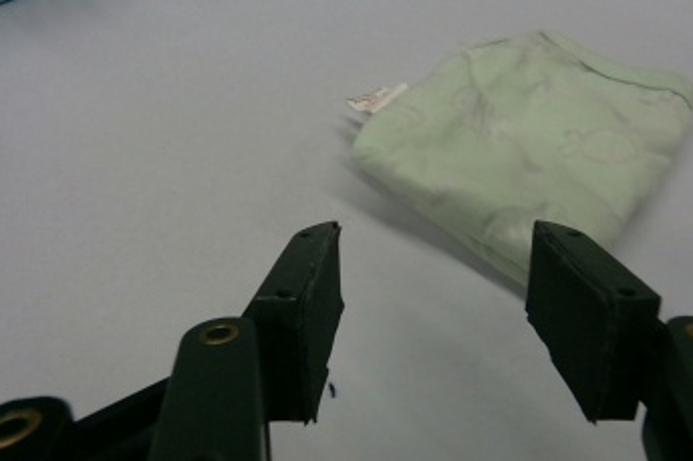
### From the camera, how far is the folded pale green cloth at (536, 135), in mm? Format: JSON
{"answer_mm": 179}

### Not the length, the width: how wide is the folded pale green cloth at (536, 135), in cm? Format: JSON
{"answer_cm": 9.7}

